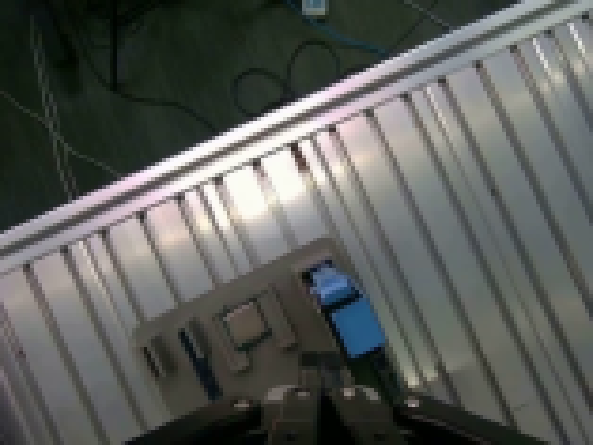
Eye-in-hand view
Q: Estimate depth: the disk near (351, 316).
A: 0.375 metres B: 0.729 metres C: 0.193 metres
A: C
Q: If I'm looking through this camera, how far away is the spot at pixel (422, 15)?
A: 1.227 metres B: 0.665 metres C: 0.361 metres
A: A
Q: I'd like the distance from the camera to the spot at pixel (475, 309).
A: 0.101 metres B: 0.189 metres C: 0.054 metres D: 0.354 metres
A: D
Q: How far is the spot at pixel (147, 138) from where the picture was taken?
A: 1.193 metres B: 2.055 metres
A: A
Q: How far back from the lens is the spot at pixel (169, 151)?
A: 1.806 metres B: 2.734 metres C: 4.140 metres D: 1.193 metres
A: D
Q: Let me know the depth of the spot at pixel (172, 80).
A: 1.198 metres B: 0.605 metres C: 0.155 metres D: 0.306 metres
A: A
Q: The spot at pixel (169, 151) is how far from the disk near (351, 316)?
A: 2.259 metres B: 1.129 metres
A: B
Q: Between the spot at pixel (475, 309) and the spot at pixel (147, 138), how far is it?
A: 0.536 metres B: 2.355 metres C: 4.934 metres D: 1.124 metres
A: D
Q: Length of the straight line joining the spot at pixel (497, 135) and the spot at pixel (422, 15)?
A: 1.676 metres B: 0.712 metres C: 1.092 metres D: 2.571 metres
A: C
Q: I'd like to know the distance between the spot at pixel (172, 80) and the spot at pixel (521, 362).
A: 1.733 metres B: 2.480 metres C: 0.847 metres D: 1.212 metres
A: D
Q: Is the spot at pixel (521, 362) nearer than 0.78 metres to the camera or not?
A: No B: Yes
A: B
